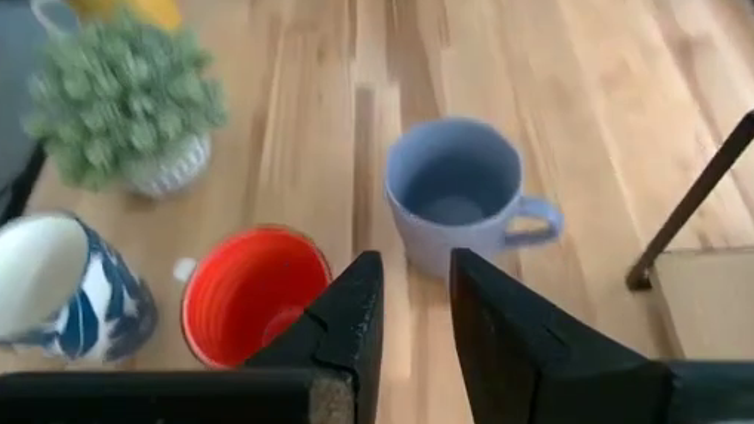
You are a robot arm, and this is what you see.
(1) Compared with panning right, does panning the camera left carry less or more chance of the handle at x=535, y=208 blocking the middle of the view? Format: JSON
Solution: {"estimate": "less"}
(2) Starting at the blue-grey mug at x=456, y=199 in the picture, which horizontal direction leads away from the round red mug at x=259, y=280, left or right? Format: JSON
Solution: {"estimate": "right"}
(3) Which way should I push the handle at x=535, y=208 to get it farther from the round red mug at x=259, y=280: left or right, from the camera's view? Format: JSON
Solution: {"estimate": "right"}
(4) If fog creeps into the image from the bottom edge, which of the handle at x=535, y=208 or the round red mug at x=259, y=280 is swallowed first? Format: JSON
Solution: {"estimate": "the round red mug"}
